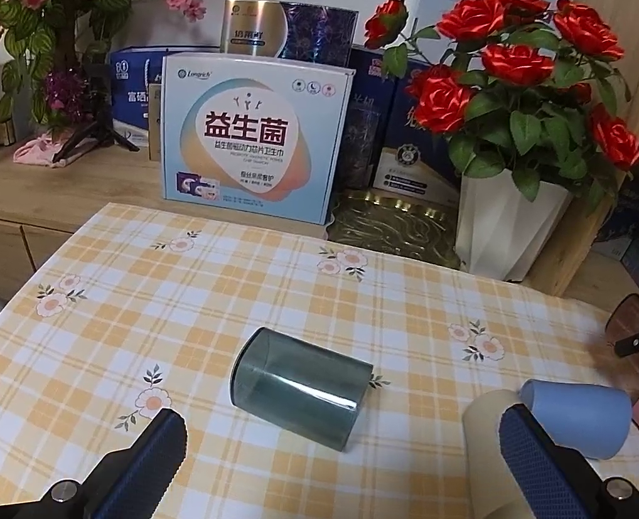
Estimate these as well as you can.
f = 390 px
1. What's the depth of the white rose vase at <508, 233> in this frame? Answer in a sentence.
The white rose vase at <508, 233> appears at a camera distance of 478mm.
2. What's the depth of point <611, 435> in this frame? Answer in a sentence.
Point <611, 435> appears at a camera distance of 246mm.
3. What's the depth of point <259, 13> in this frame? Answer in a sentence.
Point <259, 13> appears at a camera distance of 526mm.
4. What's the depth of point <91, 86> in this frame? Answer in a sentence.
Point <91, 86> appears at a camera distance of 667mm.
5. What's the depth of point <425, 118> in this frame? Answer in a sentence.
Point <425, 118> appears at a camera distance of 408mm.
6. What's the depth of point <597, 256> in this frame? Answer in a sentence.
Point <597, 256> appears at a camera distance of 718mm.
